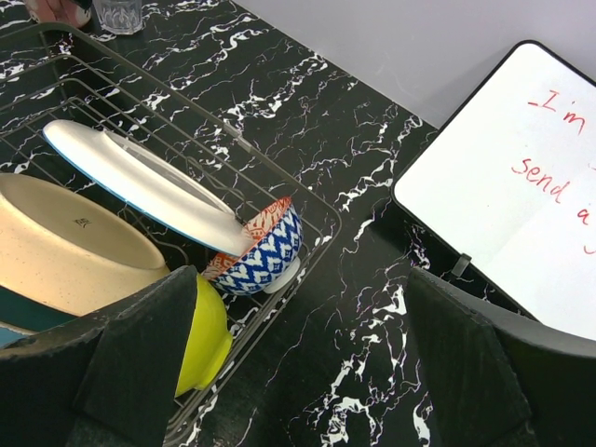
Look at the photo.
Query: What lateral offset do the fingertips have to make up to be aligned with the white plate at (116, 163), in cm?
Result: Left: 12.7 centimeters.
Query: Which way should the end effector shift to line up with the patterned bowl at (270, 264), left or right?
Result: Left.
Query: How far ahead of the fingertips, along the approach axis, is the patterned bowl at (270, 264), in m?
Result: 0.099 meters.
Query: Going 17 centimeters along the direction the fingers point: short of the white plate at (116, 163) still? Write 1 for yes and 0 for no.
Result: 0
